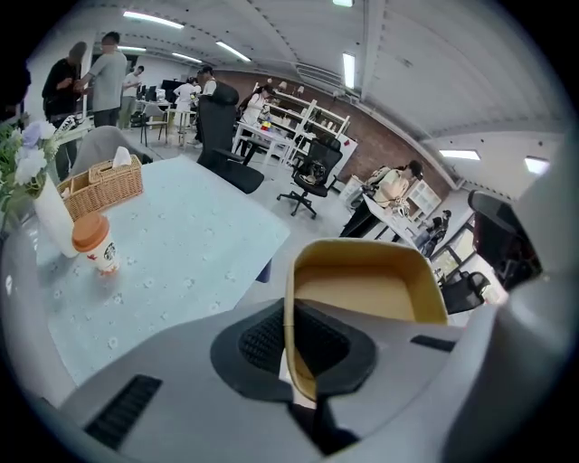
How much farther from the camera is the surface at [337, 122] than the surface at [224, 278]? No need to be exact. approx. 269 centimeters
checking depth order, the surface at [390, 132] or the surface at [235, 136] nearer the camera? the surface at [235, 136]
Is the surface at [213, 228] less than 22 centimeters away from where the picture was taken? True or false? false
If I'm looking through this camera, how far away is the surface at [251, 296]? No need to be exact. approx. 95 centimeters
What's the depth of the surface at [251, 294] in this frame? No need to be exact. approx. 96 centimeters
